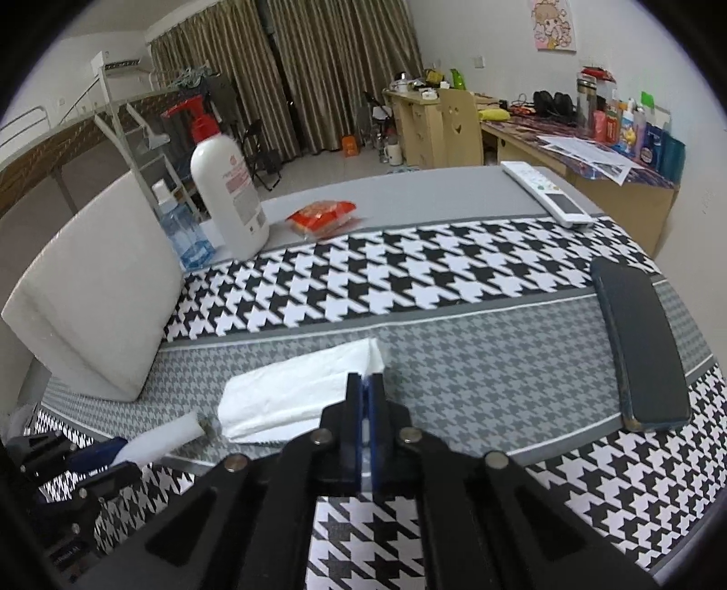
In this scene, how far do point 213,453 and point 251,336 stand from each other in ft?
0.331

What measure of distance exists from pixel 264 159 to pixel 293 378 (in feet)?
10.854

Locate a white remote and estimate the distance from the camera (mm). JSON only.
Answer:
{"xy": [545, 192], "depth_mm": 268}

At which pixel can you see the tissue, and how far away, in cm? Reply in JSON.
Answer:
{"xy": [290, 390], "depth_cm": 14.0}

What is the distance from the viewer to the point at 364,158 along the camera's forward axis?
2726 mm

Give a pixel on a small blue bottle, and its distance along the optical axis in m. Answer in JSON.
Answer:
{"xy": [186, 231], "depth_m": 0.288}

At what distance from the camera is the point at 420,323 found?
197mm

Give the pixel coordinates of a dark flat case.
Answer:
(641,349)

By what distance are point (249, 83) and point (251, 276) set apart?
12.222 ft

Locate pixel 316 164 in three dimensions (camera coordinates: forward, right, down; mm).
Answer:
(2906, -559, -1689)

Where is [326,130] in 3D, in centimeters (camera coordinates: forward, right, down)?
(299.3, -47.6, -226.5)

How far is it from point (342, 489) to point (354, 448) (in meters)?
0.014

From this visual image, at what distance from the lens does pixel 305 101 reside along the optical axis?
8.834ft

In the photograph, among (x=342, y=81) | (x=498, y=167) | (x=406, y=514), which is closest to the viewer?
(x=406, y=514)

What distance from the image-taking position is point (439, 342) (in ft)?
0.598

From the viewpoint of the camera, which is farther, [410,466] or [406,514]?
[406,514]

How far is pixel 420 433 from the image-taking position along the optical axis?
0.079 metres

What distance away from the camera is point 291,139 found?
305.8cm

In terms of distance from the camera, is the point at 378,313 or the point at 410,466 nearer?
the point at 410,466

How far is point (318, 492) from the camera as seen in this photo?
67 millimetres

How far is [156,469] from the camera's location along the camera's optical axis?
0.141 metres
